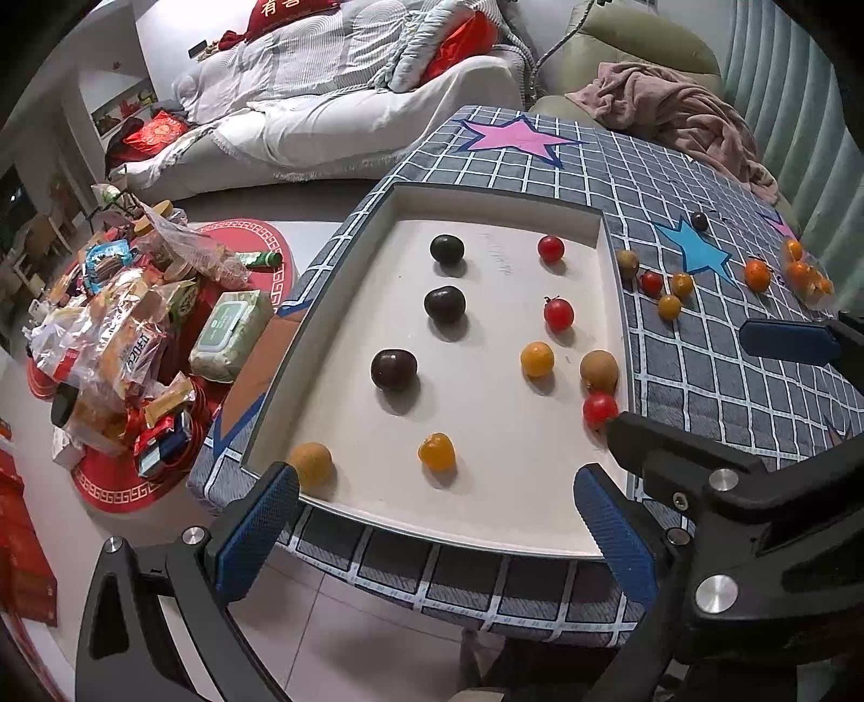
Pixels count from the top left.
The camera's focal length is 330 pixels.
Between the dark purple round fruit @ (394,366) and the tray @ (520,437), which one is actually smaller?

the dark purple round fruit

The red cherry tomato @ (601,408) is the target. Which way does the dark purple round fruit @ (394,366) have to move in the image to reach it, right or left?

right

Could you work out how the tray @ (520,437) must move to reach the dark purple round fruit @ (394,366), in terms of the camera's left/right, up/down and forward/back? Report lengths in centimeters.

left by 7.5 centimeters, up by 4.2 centimeters, forward by 0.4 centimeters

